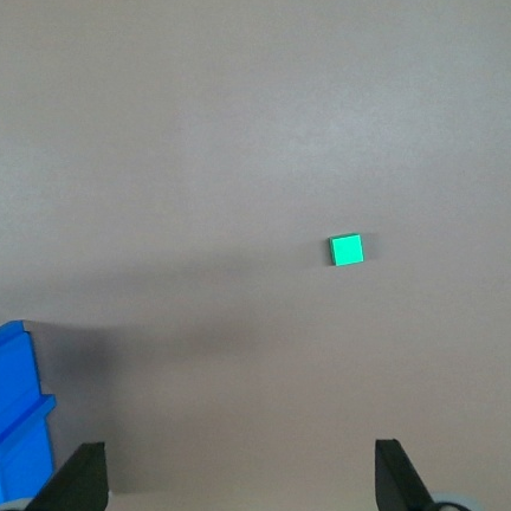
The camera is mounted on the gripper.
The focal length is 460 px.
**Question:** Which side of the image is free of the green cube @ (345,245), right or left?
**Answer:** left

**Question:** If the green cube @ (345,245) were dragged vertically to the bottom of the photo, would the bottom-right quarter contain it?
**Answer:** yes

